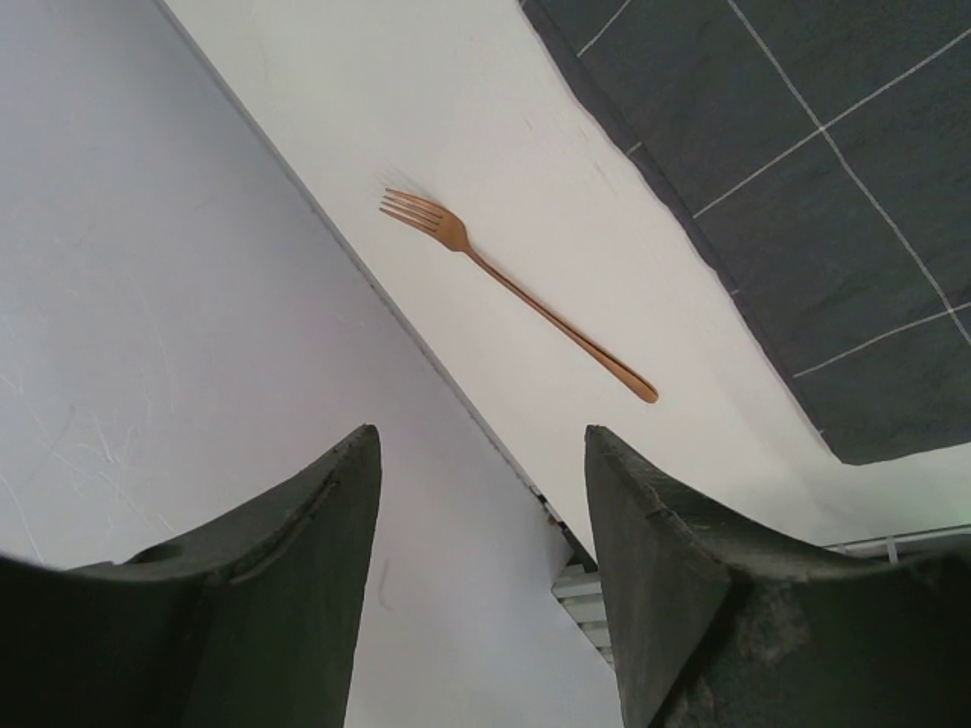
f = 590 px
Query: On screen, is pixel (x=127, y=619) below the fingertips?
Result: Yes.
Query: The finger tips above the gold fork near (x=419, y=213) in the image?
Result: No.
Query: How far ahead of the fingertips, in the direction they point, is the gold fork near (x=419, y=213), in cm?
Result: 24.3 cm.
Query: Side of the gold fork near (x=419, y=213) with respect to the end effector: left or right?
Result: Left.
